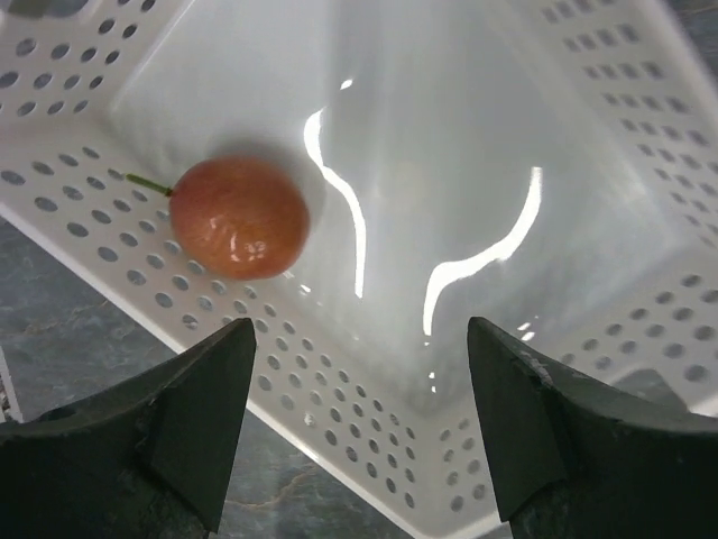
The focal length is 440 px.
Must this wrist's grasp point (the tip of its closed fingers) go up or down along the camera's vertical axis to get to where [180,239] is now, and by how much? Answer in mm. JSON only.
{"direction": "up", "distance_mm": 33}

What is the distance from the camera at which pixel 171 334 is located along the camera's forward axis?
0.606 feet

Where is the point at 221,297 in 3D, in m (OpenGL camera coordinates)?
(-0.073, -0.014, -0.222)

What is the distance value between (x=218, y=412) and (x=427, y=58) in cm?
17.8

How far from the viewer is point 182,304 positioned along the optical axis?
0.200 meters

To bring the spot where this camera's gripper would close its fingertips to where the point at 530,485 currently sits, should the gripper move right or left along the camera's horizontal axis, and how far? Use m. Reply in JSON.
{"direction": "right", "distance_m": 0.037}

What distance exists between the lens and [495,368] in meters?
0.115

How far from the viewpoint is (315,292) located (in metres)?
0.263

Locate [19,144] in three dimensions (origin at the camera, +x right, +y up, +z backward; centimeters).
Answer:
(-14.5, 5.2, -18.1)

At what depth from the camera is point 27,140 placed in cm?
18.5

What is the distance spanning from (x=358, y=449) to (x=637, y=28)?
21.2cm

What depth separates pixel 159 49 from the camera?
21.1 cm

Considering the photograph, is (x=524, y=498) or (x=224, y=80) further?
(x=224, y=80)

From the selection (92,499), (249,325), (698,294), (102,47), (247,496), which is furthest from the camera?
(247,496)

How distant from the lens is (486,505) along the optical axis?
0.721 feet

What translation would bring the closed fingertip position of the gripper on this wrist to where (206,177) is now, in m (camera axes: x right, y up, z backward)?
(-0.069, 0.060, -0.048)

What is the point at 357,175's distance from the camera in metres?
0.232

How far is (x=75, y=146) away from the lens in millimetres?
208

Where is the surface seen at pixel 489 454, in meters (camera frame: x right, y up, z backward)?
(0.034, -0.052, -0.121)

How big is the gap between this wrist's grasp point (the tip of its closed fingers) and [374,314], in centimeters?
11.8

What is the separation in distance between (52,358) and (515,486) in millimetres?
323

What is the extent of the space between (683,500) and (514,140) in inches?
7.60

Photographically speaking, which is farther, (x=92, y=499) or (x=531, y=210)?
(x=531, y=210)

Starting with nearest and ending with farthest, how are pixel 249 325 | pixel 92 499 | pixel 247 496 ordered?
1. pixel 92 499
2. pixel 249 325
3. pixel 247 496

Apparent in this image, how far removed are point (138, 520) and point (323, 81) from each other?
0.194 metres

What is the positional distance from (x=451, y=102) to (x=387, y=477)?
0.196 m

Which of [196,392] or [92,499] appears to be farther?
[196,392]
